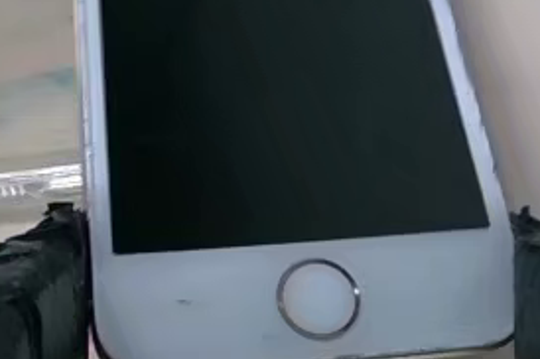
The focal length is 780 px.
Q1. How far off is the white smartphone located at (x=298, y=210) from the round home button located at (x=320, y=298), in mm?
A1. 12 mm.

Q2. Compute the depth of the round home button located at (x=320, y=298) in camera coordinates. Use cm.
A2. 9.9 cm.

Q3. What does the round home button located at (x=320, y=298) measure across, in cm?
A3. 1.0 cm.

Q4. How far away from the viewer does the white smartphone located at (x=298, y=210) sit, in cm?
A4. 10.4 cm.

